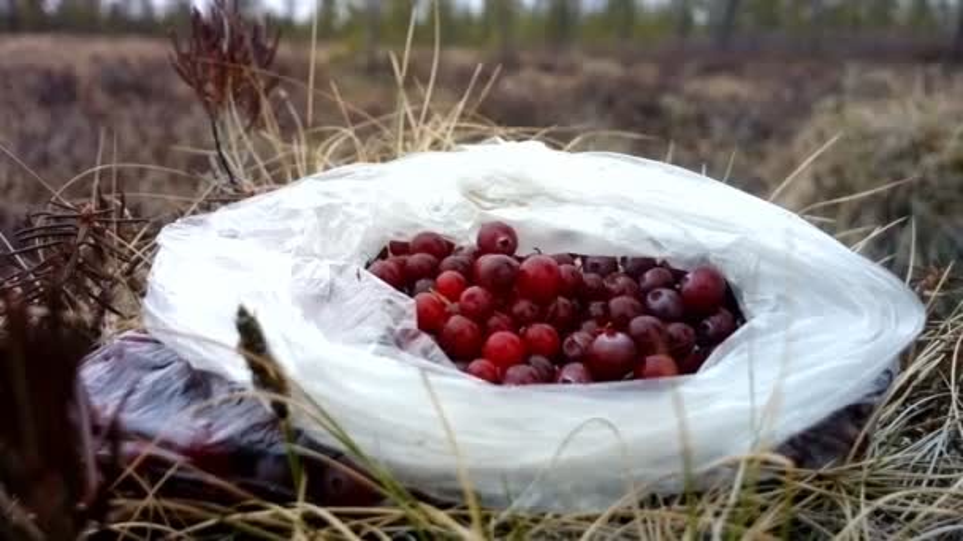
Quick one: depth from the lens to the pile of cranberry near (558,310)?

It's 54.0 centimetres away.

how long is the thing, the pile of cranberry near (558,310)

close to 11.7 centimetres

